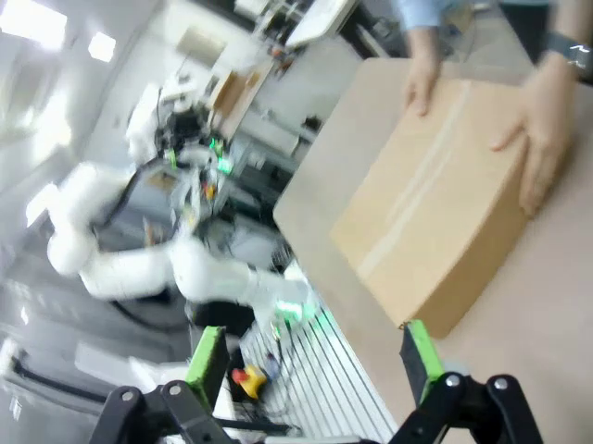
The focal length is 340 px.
### Less than 300 centimeters between the lens and the spot at (461, 42)?
Yes.

### Note to self: check how much farther the spot at (336, 175) is from the camera than the spot at (402, 402). Reply in plain English.
The gap is 39.3 centimeters.

### Where along the depth axis is the spot at (455, 241), counting from the camera? Reply in plain English.
36.5 centimeters, roughly.

